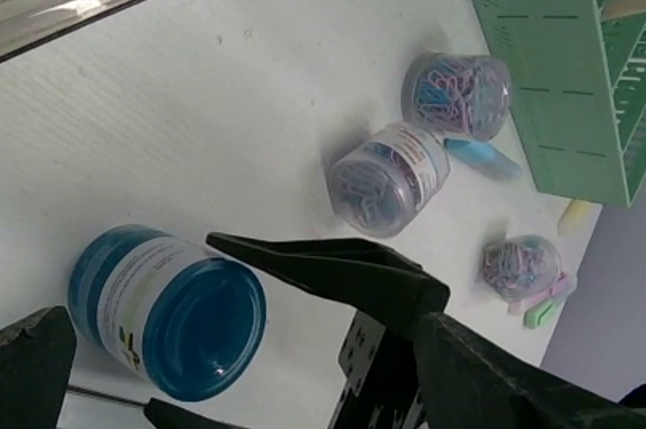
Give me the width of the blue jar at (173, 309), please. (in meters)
0.059
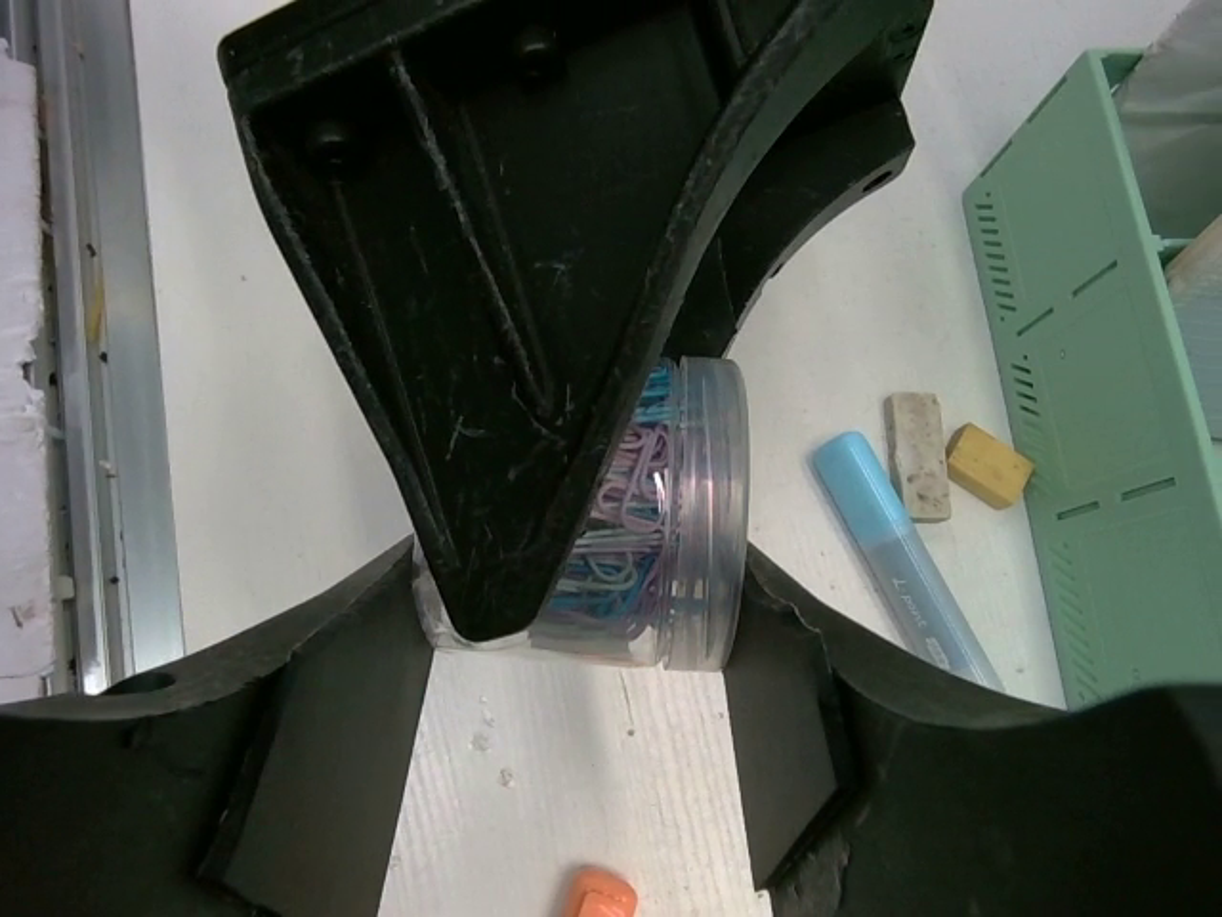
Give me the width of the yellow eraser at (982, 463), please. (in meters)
0.024
